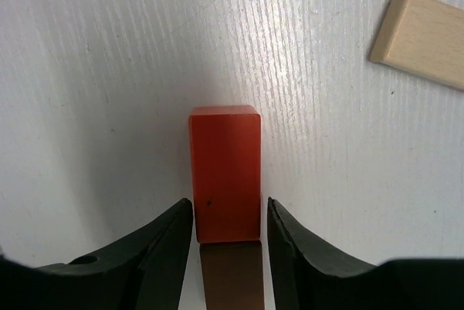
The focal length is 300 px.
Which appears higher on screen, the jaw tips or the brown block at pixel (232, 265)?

the jaw tips

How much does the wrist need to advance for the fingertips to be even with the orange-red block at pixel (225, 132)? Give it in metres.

0.010

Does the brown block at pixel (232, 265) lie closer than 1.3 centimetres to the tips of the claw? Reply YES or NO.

NO

